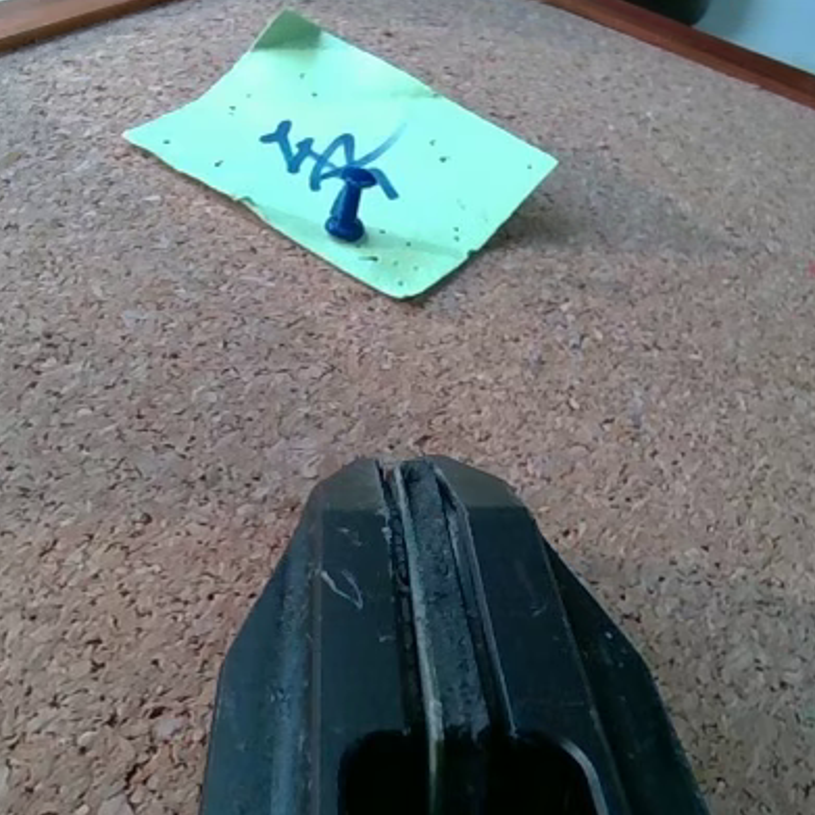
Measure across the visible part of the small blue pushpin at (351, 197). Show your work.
Physical size ≈ 1.4 cm
Endpoints: (342, 240), (359, 167)
Size in the image = √((359 − 342)² + (240 − 167)²) = 75 px
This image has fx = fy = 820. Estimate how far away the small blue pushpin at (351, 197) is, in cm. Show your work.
Distance from the camera = focal length × physical size / size in the image = 820 × 1.4 / 75 = 15.3 cm
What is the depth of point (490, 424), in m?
0.128
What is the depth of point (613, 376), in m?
0.139
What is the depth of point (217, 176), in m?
0.163
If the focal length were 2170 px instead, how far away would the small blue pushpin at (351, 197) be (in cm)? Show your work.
Distance from the camera = focal length × physical size / size in the image = 2170 × 1.4 / 75 = 40.5 cm
